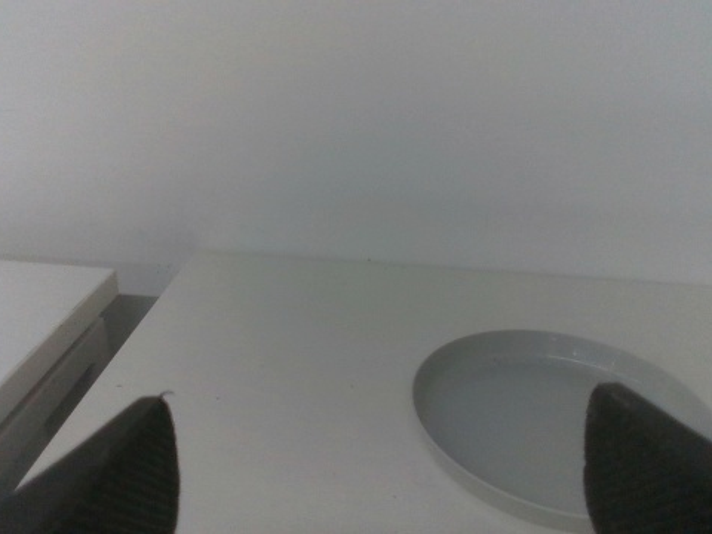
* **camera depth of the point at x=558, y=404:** 18.0 in
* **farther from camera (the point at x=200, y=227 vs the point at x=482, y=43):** the point at x=200, y=227
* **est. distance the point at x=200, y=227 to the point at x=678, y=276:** 18.2 in
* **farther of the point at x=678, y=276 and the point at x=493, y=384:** the point at x=678, y=276
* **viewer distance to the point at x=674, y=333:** 21.9 in
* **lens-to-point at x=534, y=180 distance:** 24.0 in
